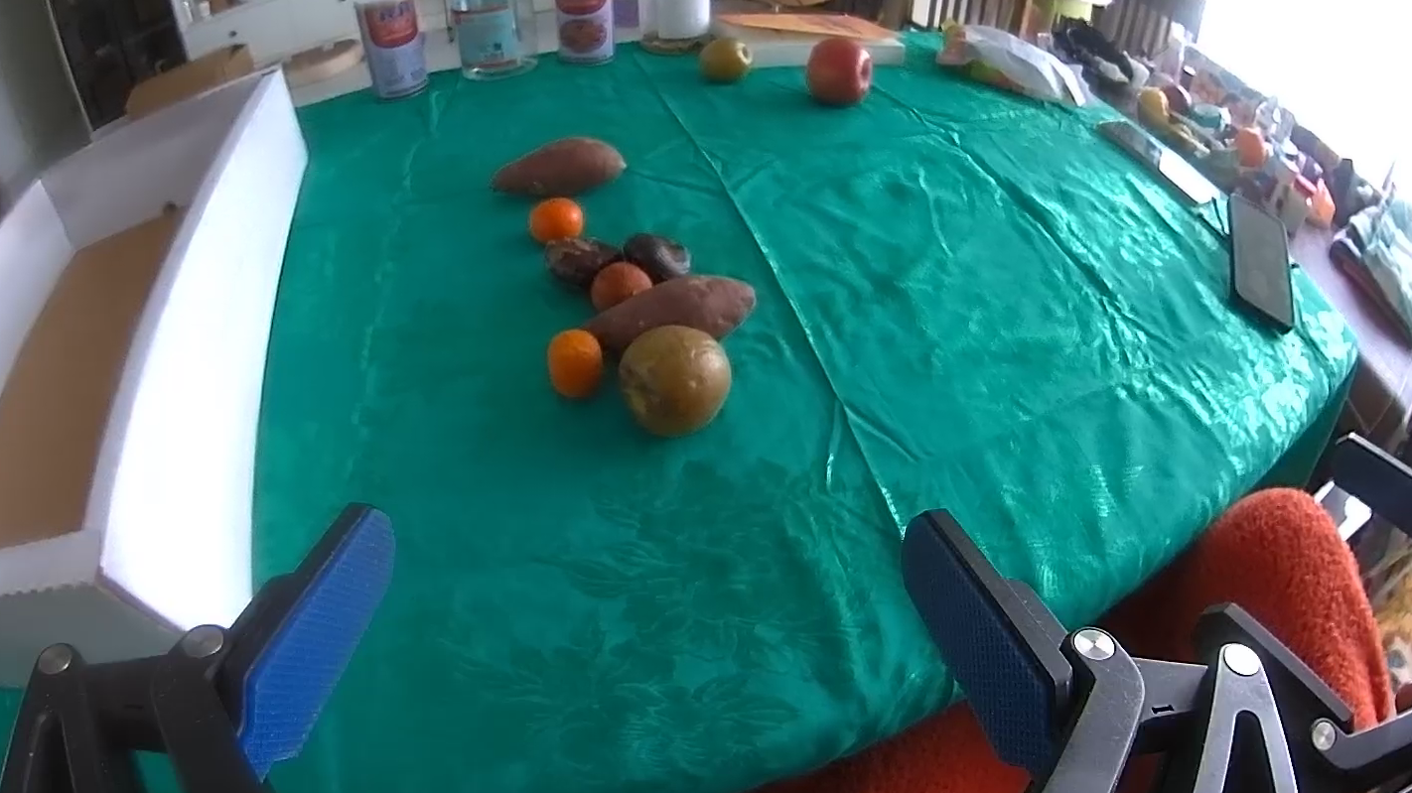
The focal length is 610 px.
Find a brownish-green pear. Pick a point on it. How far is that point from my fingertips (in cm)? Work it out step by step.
Where the fingertips would meet: at (643, 495), depth ≈ 13.1 cm
Brownish-green pear: at (675, 379), depth ≈ 25.2 cm
Ahead = object depth - fingertip depth = 25.2 - 13.1 = 12.1 cm
Right of the fingertips ≈ 1.3 cm
Down from the fingertips ≈ -1.7 cm
Total distance = √(ahead² + right² + down²) = √(12.1² + 1.3² + (-1.7)²) = 12.3 cm
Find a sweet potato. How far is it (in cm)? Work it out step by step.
Position in the image: (673, 312)
Edge pixels: (584, 326), (754, 297)
Size in the image = √((754 - 584)² + (326 - 297)²) = 172 px
Actual size ≈ 8.5 cm
Distance from the camera = focal length × actual size / size in the image = 610 × 8.5 / 172 = 30.1 cm
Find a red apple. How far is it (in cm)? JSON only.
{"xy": [839, 68], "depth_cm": 50.2}
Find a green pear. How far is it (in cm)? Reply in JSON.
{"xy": [725, 59], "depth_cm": 55.8}
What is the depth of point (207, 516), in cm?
19.9
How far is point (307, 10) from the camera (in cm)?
224.6
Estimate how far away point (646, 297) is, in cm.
29.7
